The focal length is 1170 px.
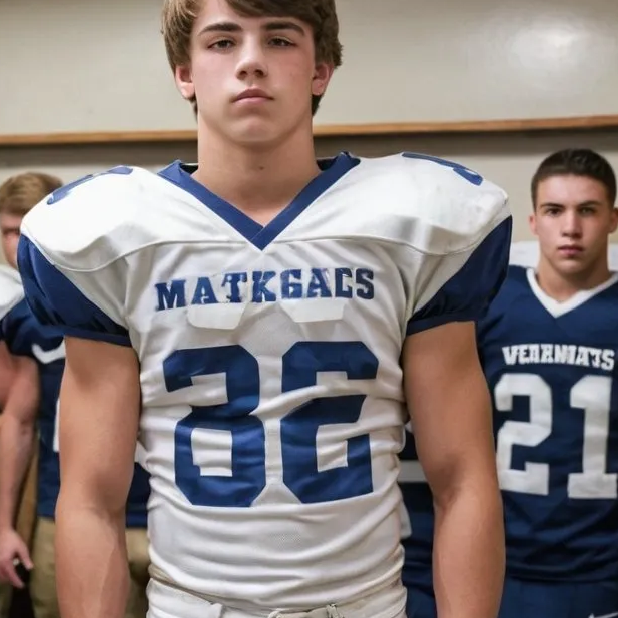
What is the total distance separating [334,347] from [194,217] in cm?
21

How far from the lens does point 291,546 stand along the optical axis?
4.08 feet

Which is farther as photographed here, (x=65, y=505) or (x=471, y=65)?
(x=471, y=65)

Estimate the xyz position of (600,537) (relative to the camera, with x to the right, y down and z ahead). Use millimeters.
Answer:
(536, 421, 2182)

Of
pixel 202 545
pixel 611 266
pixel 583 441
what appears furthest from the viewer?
pixel 611 266

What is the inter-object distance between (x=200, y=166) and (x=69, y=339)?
25 cm

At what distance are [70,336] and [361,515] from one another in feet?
1.24

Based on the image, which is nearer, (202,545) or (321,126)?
(202,545)

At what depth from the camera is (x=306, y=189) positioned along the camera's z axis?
4.29 ft

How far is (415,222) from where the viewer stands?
125 centimetres

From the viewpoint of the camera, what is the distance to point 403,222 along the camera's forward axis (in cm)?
125

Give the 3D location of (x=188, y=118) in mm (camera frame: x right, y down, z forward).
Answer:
(-325, -513, 3162)

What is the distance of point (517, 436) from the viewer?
223 cm

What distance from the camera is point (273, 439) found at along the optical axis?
1.24 m

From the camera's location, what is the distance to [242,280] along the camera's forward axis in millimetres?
1245

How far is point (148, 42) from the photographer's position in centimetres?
316

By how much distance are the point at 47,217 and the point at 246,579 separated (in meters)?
0.45

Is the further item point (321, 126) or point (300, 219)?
point (321, 126)

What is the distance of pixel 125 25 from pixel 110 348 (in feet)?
6.77

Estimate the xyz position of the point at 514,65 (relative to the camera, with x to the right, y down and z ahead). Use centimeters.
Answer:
(51, -60, 294)

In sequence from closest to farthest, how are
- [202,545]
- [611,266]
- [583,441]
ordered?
[202,545]
[583,441]
[611,266]

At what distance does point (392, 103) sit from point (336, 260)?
1845 mm

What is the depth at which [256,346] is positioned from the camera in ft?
4.10
